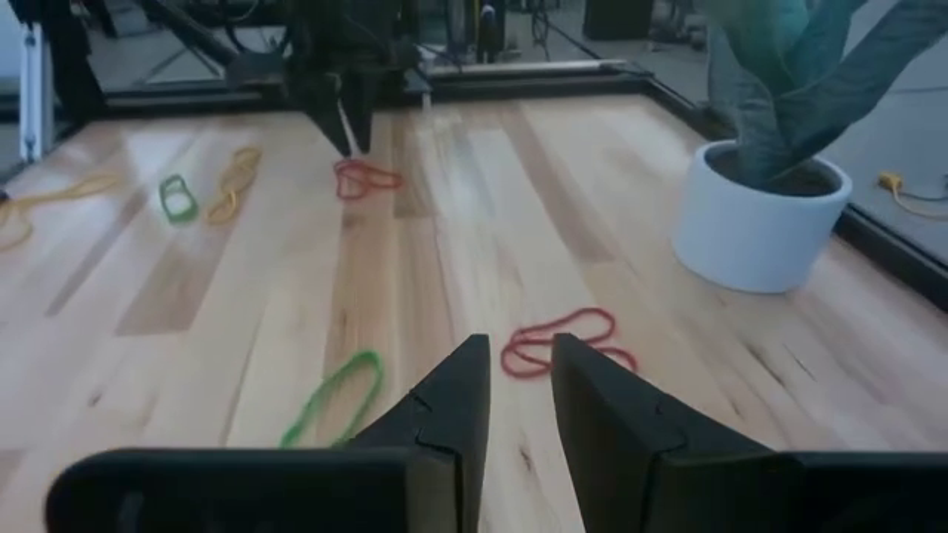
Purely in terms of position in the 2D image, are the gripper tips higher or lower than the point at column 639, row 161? Lower.
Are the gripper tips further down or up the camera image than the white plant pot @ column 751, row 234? Down.
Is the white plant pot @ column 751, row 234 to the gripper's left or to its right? right
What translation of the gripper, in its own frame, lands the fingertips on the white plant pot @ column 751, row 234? Right 6.7 in, then down 1.3 in, then forward 8.1 in.
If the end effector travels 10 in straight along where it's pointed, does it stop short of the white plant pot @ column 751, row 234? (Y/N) N.
